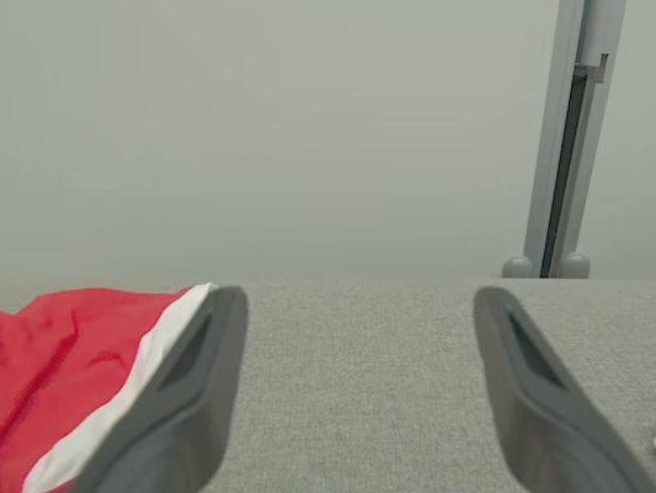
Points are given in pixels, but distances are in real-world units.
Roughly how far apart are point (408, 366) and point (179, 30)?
21.76 inches

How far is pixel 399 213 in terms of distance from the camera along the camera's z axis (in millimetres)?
813

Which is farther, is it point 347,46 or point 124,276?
point 124,276

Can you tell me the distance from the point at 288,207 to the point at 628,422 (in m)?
0.584

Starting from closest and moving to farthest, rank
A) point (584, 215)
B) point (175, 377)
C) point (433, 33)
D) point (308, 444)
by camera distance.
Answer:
point (175, 377), point (308, 444), point (433, 33), point (584, 215)

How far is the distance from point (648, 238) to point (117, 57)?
2.437ft

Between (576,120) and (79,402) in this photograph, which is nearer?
(79,402)

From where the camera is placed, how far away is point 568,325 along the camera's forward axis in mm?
400

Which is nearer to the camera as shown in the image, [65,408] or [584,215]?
[65,408]

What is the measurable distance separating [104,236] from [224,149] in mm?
213

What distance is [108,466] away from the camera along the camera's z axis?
0.070 m

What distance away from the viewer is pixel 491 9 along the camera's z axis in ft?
2.337

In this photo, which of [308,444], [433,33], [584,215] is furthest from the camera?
[584,215]

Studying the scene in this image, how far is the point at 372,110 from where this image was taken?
76.4 centimetres

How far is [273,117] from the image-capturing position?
2.541 ft

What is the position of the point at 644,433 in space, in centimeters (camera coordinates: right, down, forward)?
(16.2, 9.5, 28.4)

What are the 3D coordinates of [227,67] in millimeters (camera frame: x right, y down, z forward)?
(-120, -215, 756)

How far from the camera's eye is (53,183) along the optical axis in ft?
2.702

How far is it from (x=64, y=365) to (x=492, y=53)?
598 millimetres

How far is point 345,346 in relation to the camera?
0.379 m

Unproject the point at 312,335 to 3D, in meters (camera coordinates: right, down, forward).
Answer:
(-0.010, 0.060, 0.397)

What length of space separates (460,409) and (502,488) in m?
0.059

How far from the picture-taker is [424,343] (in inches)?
15.04
